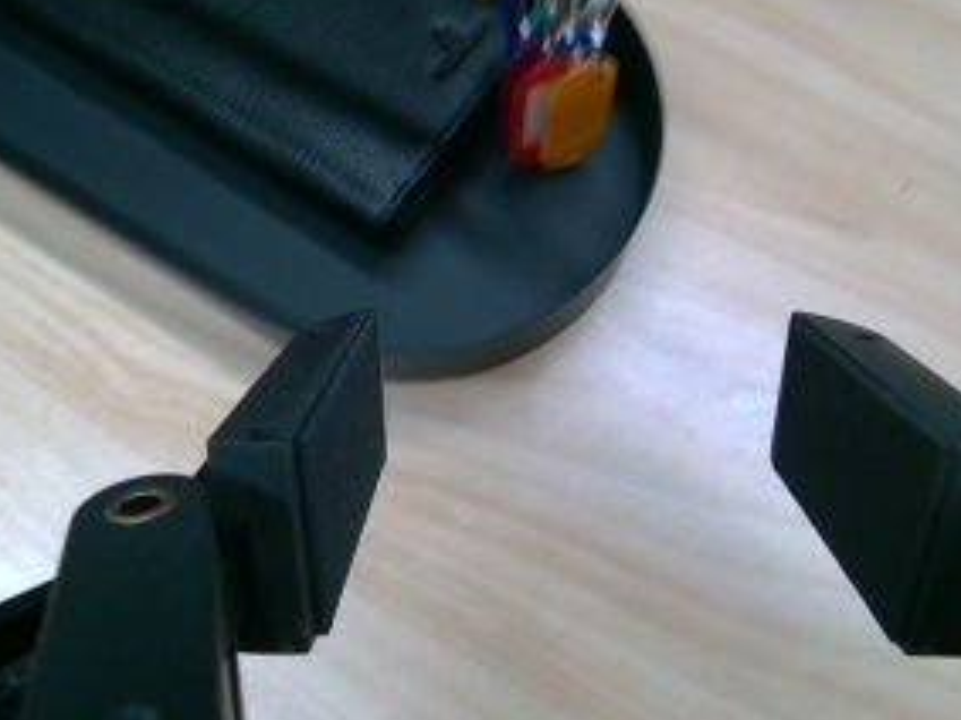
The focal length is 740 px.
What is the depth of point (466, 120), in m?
0.23
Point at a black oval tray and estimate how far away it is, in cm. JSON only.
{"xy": [500, 266], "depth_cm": 23.2}
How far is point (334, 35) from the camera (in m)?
0.23
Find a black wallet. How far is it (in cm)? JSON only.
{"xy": [310, 39], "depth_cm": 23.1}
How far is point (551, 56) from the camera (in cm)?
20.8
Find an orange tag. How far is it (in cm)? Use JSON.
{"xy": [578, 93], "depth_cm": 21.7}
